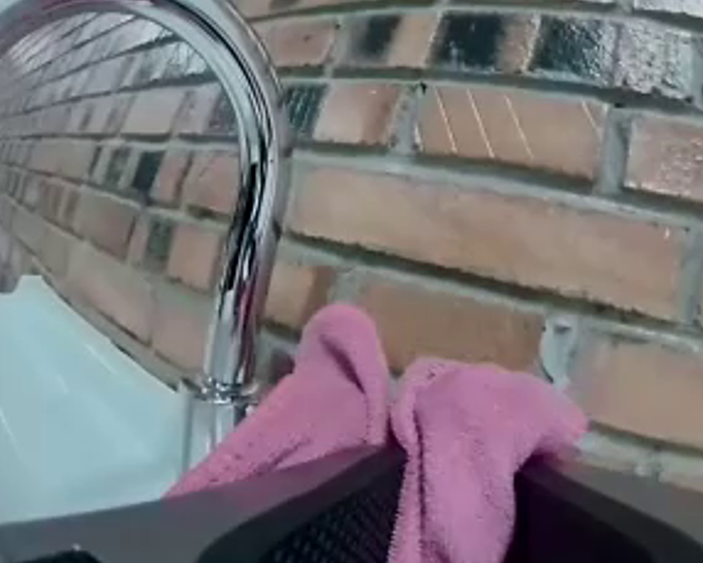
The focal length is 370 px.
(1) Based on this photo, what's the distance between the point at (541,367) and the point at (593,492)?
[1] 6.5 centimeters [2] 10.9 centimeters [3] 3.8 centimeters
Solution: 2
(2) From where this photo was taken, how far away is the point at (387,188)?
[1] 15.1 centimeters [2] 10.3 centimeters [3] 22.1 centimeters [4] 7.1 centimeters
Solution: 3
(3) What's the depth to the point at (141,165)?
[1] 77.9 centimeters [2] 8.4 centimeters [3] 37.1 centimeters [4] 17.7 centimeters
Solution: 3
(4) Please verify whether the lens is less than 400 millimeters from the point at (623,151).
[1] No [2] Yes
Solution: 2
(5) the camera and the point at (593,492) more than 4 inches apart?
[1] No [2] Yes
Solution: 1
